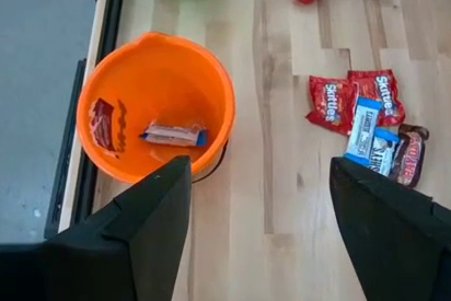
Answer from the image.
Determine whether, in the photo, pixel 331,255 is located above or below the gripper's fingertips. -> Below.
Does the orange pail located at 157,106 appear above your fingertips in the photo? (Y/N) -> Y.
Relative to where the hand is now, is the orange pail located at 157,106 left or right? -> Left.
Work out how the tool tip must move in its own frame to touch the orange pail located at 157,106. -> Left by 11.2cm, down by 10.8cm, forward by 36.6cm.
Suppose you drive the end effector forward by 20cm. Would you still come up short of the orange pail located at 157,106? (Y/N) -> Y
